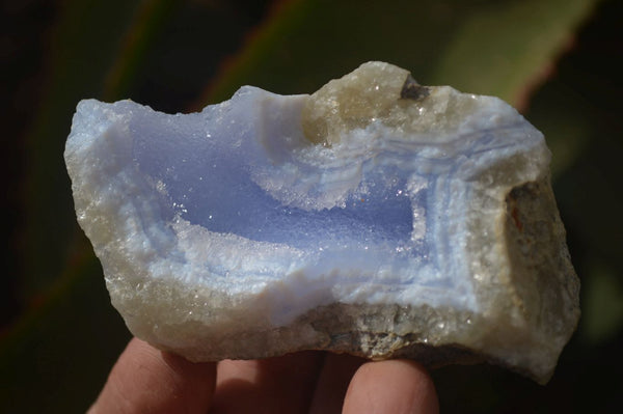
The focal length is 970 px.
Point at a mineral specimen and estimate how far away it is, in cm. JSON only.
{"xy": [331, 224], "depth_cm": 17.7}
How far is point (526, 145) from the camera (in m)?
0.171
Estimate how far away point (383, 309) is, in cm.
17.1
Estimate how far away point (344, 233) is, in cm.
17.6
